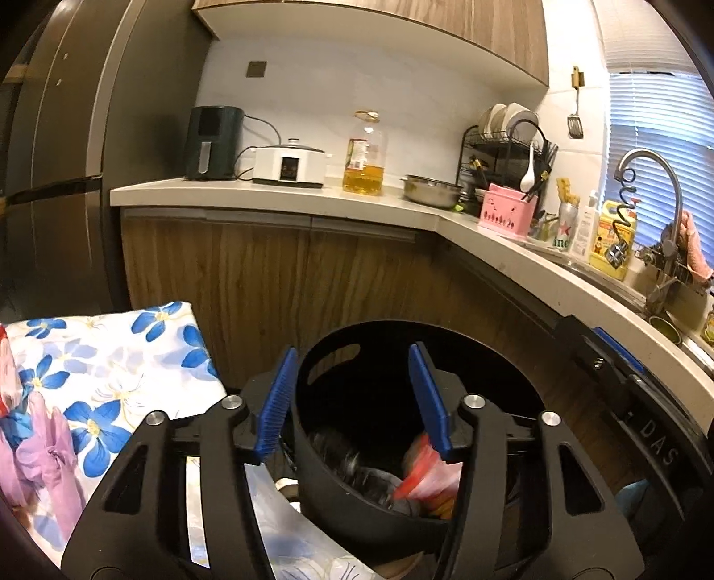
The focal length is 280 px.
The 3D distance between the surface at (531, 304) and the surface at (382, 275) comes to 0.448 m.
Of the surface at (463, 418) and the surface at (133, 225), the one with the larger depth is the surface at (133, 225).
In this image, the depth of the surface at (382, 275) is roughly 0.767 m.
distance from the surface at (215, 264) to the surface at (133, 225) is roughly 0.306 m
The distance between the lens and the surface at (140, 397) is 0.199 m.
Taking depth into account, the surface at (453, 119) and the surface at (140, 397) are 1.473 m apart.
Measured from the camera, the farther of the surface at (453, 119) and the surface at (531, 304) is the surface at (453, 119).
